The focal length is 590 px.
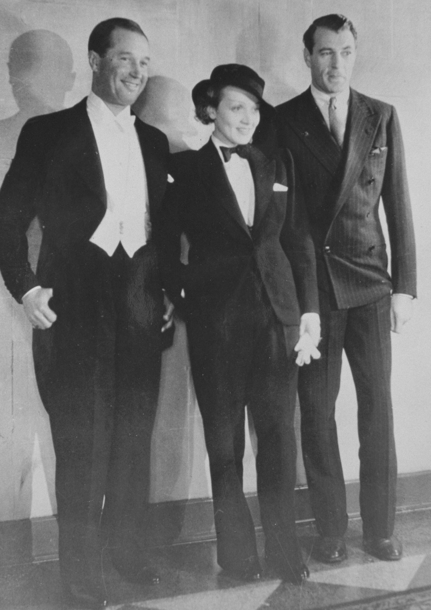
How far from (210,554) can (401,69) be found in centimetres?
219

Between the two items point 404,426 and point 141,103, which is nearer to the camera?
point 141,103

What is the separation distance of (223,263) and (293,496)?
2.93ft

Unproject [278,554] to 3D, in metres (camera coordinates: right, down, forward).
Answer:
(0.23, 0.90, 2.15)

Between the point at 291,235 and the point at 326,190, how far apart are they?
0.78 ft

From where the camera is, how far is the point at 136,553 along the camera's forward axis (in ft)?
7.14

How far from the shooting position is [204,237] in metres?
2.18

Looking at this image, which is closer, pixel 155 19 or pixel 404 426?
pixel 155 19

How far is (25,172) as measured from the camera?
210cm

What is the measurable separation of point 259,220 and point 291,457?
873 millimetres

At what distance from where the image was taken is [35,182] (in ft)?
6.90

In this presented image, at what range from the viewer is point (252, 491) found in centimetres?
255

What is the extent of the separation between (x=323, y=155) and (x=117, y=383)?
1170 millimetres

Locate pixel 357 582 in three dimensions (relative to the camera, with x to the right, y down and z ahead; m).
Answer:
(0.52, 1.02, 2.18)

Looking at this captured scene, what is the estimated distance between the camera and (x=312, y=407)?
2.37 m

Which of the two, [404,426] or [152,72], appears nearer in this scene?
[152,72]

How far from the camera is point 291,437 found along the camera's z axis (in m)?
2.19

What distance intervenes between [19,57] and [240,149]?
2.82 ft

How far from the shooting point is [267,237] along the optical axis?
7.12 ft

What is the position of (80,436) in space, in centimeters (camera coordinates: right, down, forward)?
(-47, 45, 205)

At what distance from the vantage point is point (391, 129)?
2.42 meters
